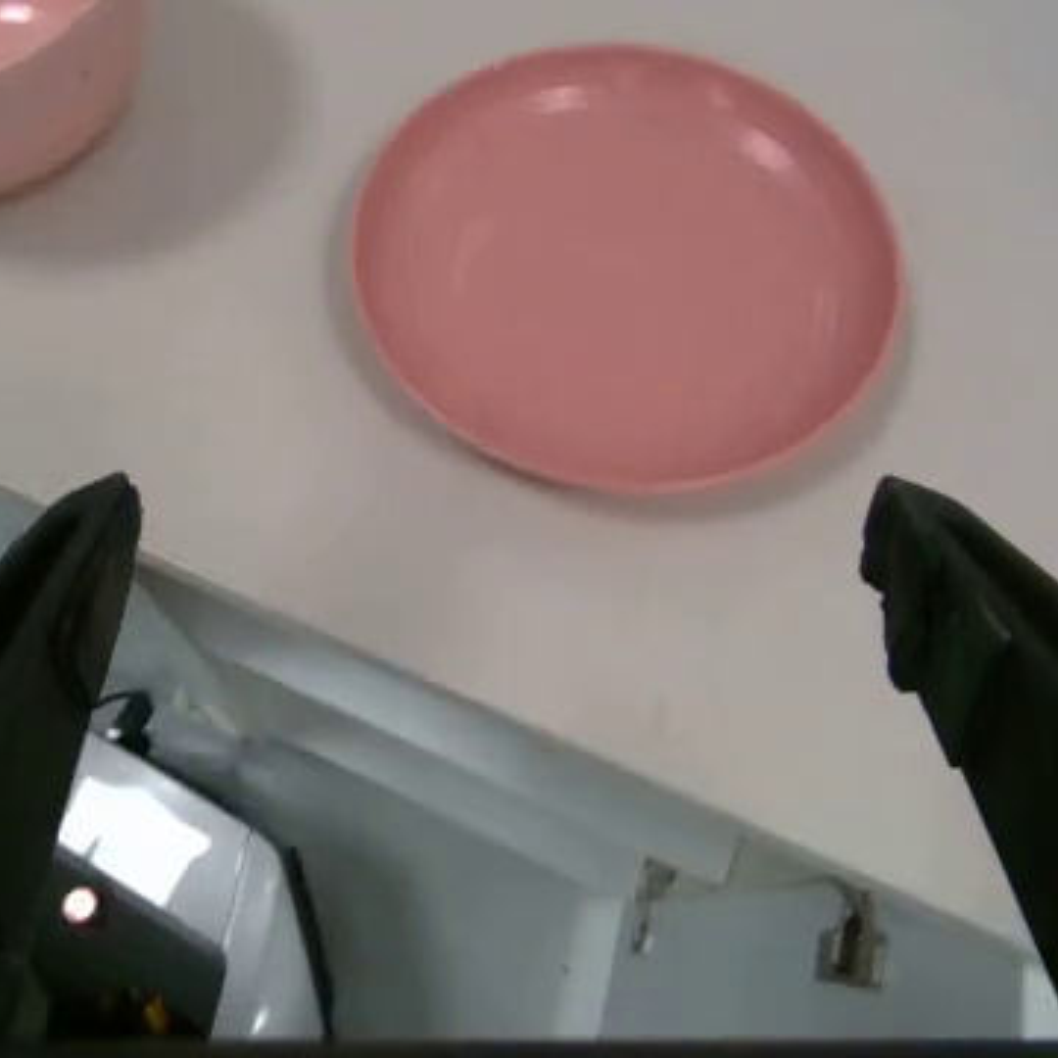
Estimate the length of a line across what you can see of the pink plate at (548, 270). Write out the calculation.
Real size ≈ 16.9 cm
Opposite edges: (357, 270), (897, 270)
Apparent size = 897 - 357 = 540 px
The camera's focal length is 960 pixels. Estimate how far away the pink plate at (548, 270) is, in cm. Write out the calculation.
Distance = focal length * real size / apparent size = 960 * 16.9 / 540 = 30.0 cm
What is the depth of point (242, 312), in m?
0.321
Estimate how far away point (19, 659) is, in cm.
8.7
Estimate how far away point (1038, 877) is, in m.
0.087
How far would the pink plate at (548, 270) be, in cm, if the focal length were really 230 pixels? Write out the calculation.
Distance = focal length * real size / apparent size = 230 * 16.9 / 540 = 7.2 cm
